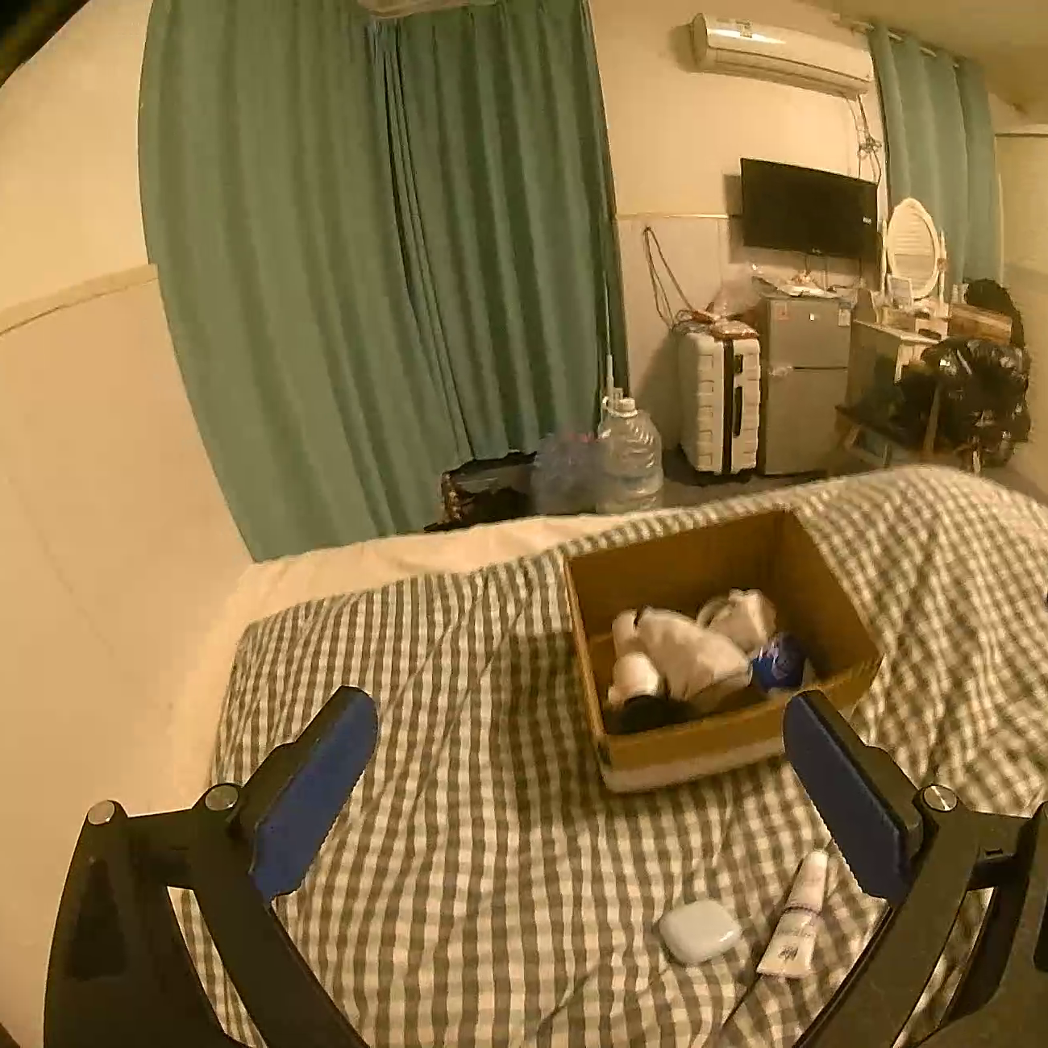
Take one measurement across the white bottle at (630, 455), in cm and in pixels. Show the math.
Actual size ≈ 21.3 cm
Edges: (600, 455), (661, 455)
Size in the image = 661 - 600 = 61 px
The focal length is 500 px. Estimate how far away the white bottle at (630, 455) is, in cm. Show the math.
Distance from the camera = focal length * actual size / size in the image = 500 * 21.3 / 61 = 174.6 cm
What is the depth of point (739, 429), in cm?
181.3
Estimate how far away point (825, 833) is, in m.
0.31
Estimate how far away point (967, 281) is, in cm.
175.1
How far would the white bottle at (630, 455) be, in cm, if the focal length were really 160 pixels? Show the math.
Distance from the camera = focal length * actual size / size in the image = 160 * 21.3 / 61 = 55.9 cm
